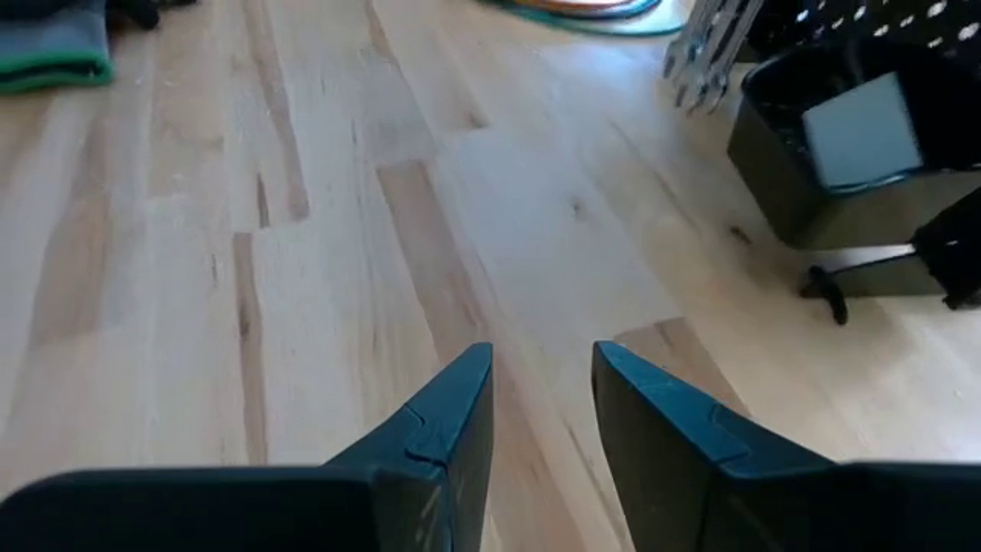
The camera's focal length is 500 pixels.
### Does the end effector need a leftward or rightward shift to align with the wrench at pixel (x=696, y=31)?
right

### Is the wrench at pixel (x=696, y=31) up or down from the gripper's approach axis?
up

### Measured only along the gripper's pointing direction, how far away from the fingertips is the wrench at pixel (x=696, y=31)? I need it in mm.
244

